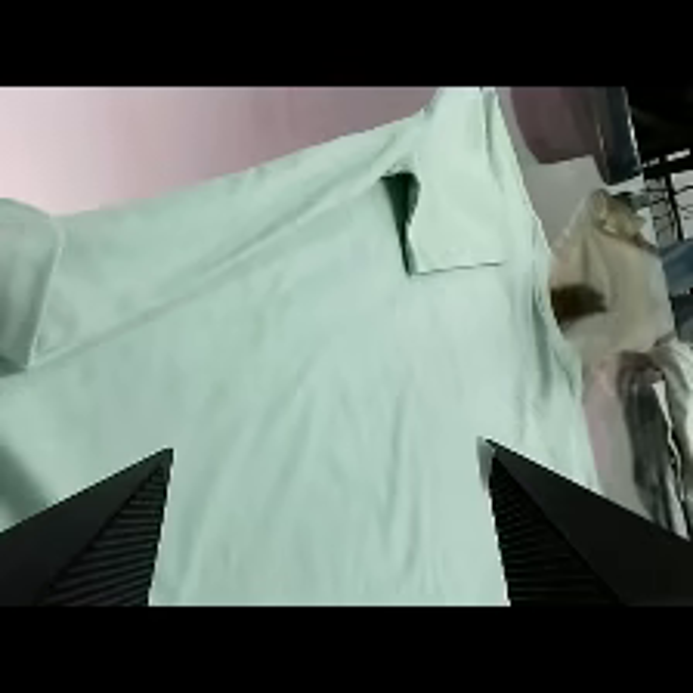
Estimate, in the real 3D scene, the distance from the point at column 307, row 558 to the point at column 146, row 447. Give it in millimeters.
126 mm
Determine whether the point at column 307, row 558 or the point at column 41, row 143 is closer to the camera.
the point at column 41, row 143
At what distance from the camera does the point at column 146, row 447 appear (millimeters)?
340 mm
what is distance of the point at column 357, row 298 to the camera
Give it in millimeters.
480 mm
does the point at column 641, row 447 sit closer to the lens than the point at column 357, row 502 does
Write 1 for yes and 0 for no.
0
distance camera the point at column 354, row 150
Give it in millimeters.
489 mm
